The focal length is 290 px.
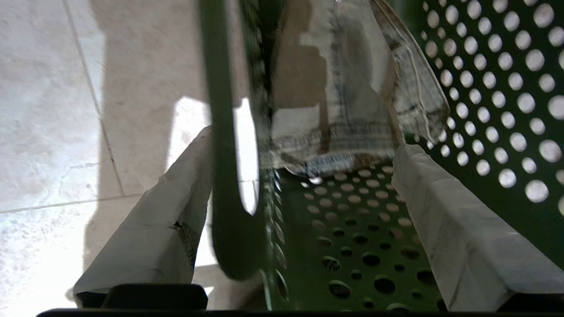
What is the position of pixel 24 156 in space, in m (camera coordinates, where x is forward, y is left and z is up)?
(0.426, 0.384, 0.008)

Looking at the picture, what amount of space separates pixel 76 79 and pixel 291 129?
1.089 feet

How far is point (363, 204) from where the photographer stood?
35.5 cm

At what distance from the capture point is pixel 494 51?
29.7 cm

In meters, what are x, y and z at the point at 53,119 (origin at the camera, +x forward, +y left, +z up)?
(0.418, 0.334, 0.060)

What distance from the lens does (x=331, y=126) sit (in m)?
0.298

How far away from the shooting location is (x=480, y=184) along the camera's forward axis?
0.333 metres

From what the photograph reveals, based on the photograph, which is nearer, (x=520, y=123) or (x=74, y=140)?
(x=520, y=123)

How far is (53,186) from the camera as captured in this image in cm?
44.4

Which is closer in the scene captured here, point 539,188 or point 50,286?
point 539,188

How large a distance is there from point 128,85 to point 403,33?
0.376m

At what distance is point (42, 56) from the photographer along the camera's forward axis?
1.305 ft

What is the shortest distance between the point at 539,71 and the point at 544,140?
0.062m

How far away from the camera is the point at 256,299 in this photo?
530 millimetres

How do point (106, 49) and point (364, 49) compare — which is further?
point (106, 49)

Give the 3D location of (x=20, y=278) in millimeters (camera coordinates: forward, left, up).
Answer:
(481, 438, -195)

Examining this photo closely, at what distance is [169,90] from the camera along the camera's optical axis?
43.2 centimetres

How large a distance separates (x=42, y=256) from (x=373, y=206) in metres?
0.530

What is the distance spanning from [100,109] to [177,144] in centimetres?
11.9

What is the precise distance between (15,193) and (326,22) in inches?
20.24

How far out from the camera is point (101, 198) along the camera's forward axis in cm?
45.7
